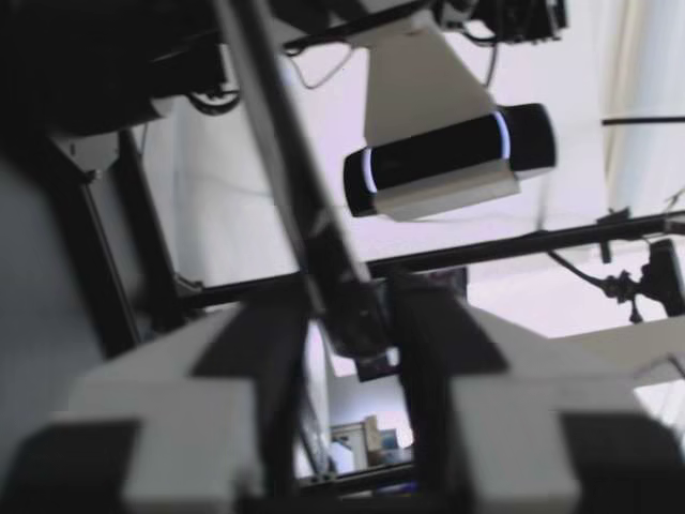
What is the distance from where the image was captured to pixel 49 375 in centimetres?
52.5

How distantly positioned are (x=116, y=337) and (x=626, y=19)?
1.00 metres

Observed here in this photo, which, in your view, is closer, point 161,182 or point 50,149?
point 50,149

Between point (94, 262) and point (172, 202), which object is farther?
point (172, 202)

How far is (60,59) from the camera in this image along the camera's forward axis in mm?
524

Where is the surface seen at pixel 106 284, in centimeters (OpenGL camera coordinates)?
(-24.1, -2.9, -63.9)

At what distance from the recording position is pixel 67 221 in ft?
1.97

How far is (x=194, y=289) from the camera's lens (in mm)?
866

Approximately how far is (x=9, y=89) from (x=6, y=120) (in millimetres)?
24

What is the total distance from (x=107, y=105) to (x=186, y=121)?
43.6cm

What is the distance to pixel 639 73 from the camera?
1.25 metres

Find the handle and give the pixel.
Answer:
(278, 138)

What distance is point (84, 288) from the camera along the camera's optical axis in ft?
2.00

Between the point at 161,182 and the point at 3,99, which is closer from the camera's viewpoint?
the point at 3,99

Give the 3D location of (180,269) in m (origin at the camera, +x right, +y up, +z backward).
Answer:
(-0.253, -0.022, -0.945)

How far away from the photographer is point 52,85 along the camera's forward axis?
1.744 ft

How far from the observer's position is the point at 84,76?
532 millimetres

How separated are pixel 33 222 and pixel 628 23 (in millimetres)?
1041
